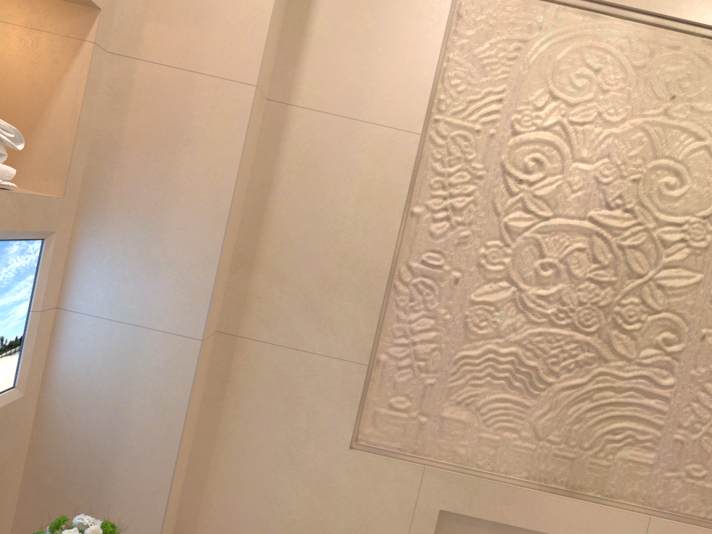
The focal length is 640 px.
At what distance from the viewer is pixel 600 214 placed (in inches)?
69.2

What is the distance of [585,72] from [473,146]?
0.36 meters

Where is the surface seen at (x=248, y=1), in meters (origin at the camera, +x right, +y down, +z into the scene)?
(-0.26, -0.64, 1.55)

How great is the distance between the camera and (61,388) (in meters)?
1.60

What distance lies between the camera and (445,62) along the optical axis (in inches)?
68.3

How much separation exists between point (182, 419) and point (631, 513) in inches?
48.8

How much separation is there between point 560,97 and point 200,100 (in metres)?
0.95

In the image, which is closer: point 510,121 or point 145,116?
point 145,116

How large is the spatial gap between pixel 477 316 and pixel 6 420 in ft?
3.92

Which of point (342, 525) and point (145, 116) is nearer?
point (145, 116)

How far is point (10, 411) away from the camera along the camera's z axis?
4.85ft

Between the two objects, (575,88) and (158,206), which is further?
(575,88)

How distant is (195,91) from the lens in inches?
61.6

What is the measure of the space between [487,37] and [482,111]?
199mm

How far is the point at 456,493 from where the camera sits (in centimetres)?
177

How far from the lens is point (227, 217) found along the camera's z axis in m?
1.58

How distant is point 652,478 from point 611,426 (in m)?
0.19

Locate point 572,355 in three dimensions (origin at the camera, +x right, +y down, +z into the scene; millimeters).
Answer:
(599, 244, 1776)

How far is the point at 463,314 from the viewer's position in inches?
69.7

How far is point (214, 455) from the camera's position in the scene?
1765 millimetres

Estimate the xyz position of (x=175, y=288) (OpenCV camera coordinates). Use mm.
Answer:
(-447, 52, 1590)
